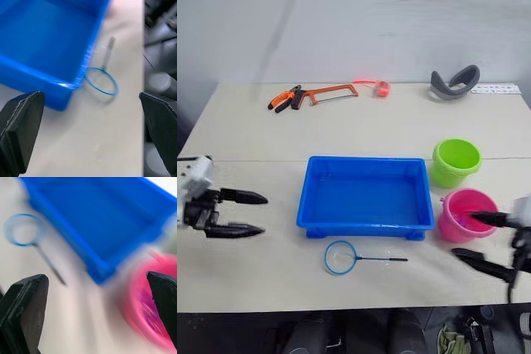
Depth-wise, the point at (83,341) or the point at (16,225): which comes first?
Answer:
point at (83,341)
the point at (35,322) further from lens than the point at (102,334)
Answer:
Nope
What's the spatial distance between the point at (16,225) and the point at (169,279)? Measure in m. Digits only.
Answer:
0.298
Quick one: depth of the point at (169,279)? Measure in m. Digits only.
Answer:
0.075
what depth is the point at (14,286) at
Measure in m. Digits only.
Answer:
0.071
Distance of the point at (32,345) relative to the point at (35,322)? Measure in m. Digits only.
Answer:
0.010
